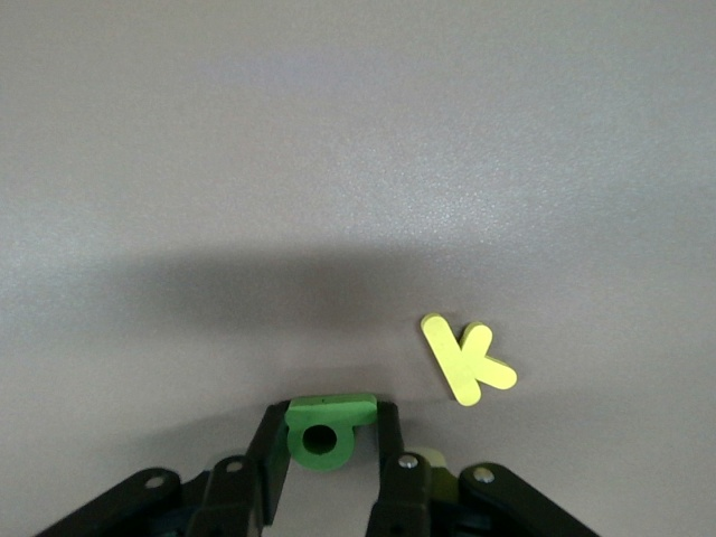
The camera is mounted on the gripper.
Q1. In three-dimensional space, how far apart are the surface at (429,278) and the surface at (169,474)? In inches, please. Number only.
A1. 3.9

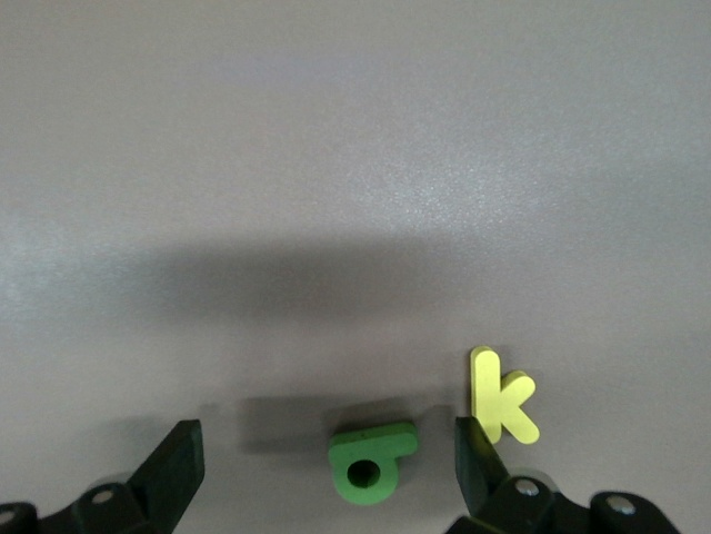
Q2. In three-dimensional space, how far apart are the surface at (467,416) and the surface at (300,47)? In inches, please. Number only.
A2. 5.7

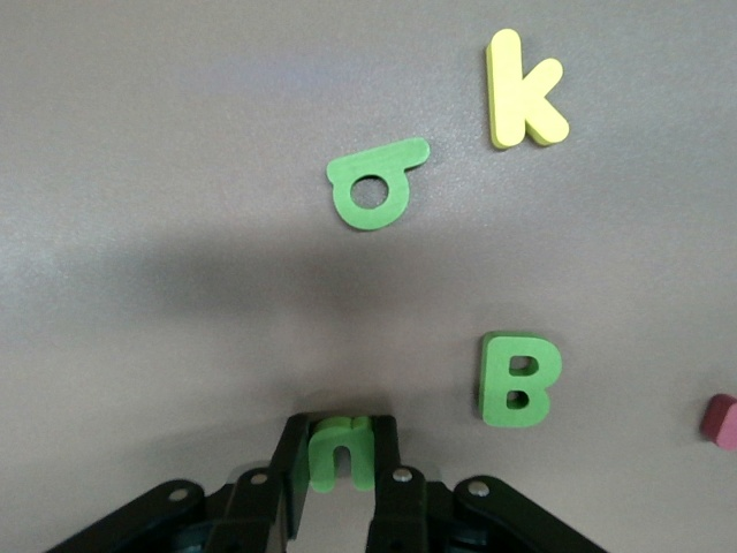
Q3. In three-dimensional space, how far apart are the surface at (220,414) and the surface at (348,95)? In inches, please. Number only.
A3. 4.6

